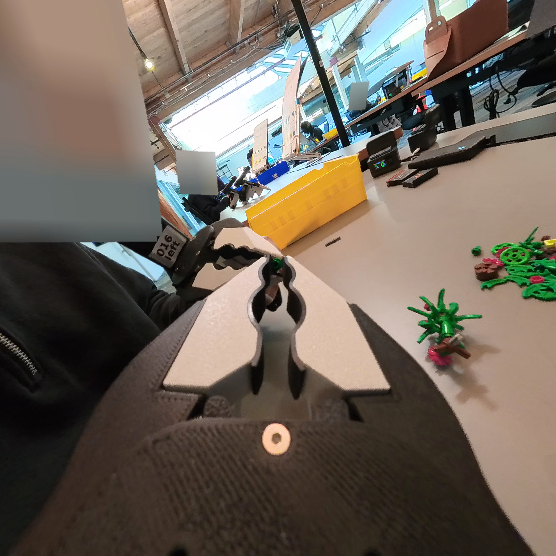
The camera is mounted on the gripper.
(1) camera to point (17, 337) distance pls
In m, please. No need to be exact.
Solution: 0.18
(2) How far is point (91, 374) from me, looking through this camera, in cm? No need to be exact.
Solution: 22
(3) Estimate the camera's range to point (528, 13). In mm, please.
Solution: 2289
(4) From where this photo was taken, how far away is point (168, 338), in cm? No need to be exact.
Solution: 8
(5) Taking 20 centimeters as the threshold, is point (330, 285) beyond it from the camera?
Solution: Yes.
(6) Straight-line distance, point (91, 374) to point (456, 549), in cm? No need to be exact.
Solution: 28
